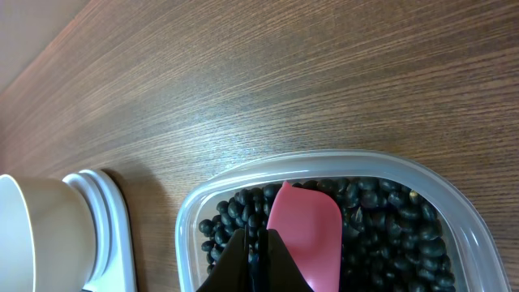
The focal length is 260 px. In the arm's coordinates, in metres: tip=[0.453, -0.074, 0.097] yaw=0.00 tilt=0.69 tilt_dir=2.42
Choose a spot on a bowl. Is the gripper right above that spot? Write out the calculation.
Bowl: pixel (298, 166)
Spot straight below the gripper: (337, 196)
Gap right in the image ≈ -0.001 m
Gap up in the image ≈ 0.025 m
Image right, in the arm's axes = (cos(yaw), sin(yaw)) = (cos(0.00), sin(0.00)) = (1.000, 0.000)
Image up, in the arm's axes = (-sin(yaw), cos(yaw)) = (0.000, 1.000)
Move = gap right × image right + gap up × image up = -0.001 × (1.000, 0.000) + 0.025 × (0.000, 1.000) = (-0.001, 0.025) m
New position = tip + move = (0.453, -0.074) + (-0.001, 0.025) = (0.452, -0.049) m
Length of the move = √((-0.001)² + 0.025²) = 0.025 m
Lined up (within 0.02 m)? 0.025 ≥ 0.02, so no
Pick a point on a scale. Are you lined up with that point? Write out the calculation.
Scale: pixel (112, 278)
Spot straight below the gripper: (337, 196)
Gap right in the image ≈ -0.264 m
Gap up in the image ≈ -0.125 m
Image right, in the arm's axes = (cos(yaw), sin(yaw)) = (cos(0.00), sin(0.00)) = (1.000, 0.000)
Image up, in the arm's axes = (-sin(yaw), cos(yaw)) = (0.000, 1.000)
Move = gap right × image right + gap up × image up = -0.264 × (1.000, 0.000) + (-0.125) × (0.000, 1.000) = (-0.264, -0.125) m
New position = tip + move = (0.453, -0.074) + (-0.264, -0.125) = (0.189, -0.199) m
Length of the move = √((-0.264)² + (-0.125)²) = 0.292 m
Lined up (within 0.02 m)? 0.292 ≥ 0.02, so no
